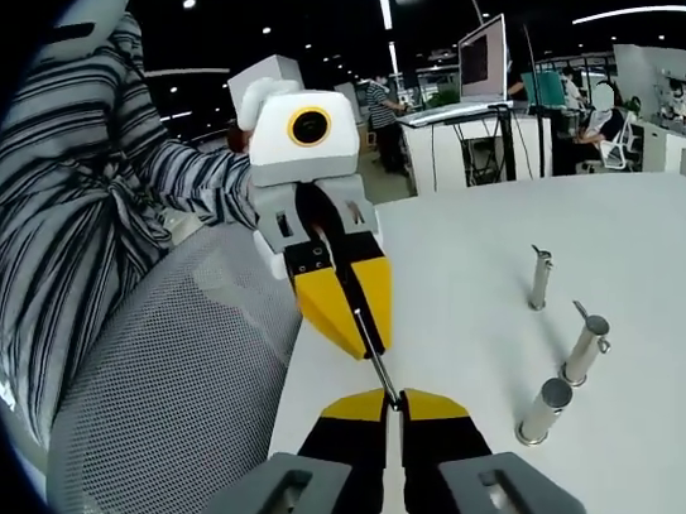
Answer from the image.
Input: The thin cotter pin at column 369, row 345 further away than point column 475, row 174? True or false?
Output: False
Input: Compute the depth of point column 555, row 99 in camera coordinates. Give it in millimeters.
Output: It's 1023 mm away.
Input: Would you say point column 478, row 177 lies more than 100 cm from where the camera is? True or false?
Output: True
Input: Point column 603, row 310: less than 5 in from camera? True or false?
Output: False
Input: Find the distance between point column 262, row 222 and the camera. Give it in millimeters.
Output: Estimated at 158 mm.
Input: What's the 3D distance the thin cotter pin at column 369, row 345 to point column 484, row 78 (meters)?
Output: 0.752 m or so.
